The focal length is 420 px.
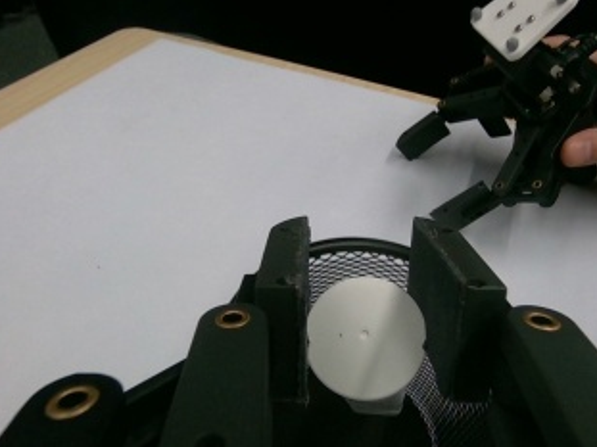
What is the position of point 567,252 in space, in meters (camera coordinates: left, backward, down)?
(-0.184, -0.273, 0.020)

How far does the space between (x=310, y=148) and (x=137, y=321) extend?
0.192 metres

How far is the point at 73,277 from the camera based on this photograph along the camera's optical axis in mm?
259

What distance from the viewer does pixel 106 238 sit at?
11.06 inches

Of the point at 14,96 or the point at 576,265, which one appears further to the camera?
the point at 14,96

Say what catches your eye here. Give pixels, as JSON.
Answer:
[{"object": "white disc", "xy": [365, 340]}]

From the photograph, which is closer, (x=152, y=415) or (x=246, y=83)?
(x=152, y=415)

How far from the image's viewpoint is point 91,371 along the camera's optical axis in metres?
0.218

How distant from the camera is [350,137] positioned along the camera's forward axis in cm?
36.4

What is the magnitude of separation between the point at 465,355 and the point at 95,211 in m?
0.283

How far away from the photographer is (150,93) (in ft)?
1.342

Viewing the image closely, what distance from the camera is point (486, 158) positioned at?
34.4 centimetres

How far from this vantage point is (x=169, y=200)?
1.005ft

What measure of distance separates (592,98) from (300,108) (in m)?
0.237

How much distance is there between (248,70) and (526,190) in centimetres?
31.2

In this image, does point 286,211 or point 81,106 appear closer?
point 286,211

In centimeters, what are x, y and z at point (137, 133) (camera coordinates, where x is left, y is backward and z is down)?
(13.6, -36.3, -7.7)

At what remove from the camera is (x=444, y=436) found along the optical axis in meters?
0.179
